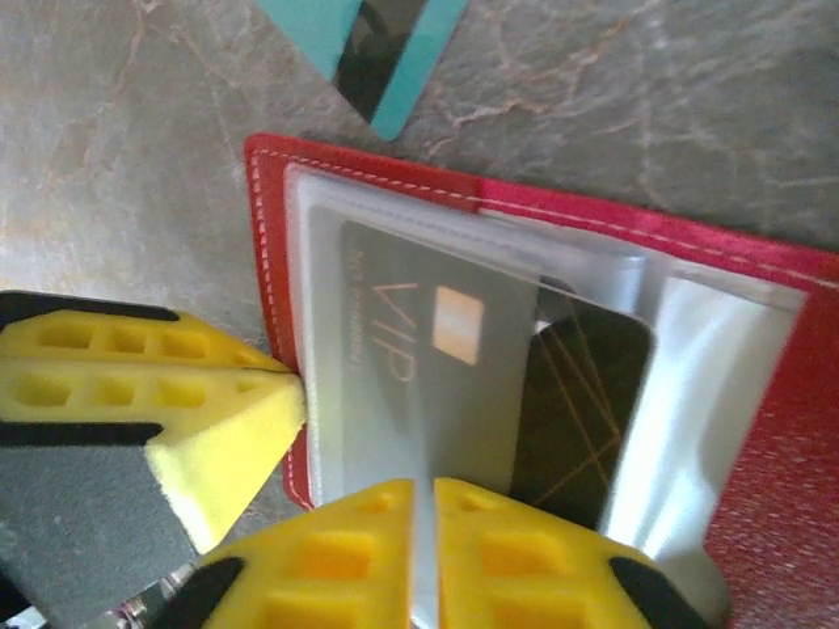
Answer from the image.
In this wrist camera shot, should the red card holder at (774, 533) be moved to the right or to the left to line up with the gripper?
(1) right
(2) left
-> (2) left
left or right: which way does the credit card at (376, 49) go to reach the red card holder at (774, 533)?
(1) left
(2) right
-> (2) right
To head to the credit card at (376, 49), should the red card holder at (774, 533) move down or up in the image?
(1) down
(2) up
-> (2) up
